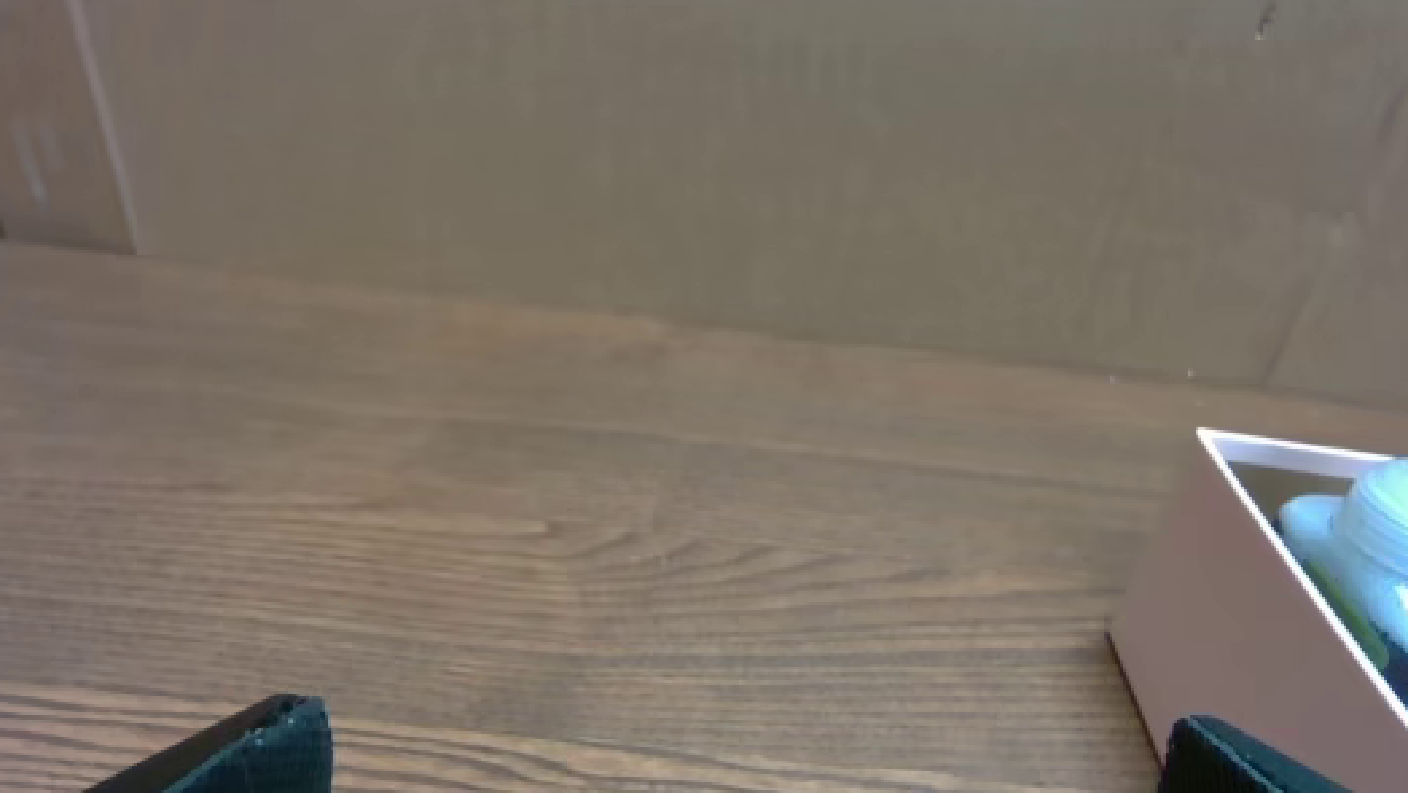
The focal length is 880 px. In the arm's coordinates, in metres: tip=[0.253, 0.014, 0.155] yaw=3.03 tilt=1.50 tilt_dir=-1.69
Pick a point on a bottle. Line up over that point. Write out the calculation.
Bottle: at (1403, 547)
Where the gripper would land: below the image
Offset right in the image ≈ 0.197 m
Offset up in the image ≈ 0.133 m
Image right, in the arm's axes = (cos(yaw), sin(yaw)) = (cos(3.03), sin(3.03)) = (-0.994, 0.111)
Image up, in the arm's axes = (-sin(yaw), cos(yaw)) = (-0.111, -0.994)
Move = offset right · image right + offset up · image up = 0.197 · (-0.994, 0.111) + 0.133 · (-0.111, -0.994) = (-0.211, -0.110) m
New position = tip + move = (0.253, 0.014) + (-0.211, -0.110) = (0.042, -0.096) m
Length of the move = √((-0.211)² + (-0.110)²) = 0.238 m
Lined up before the move (within 0.02 m)? 0.238 ≥ 0.02, so no
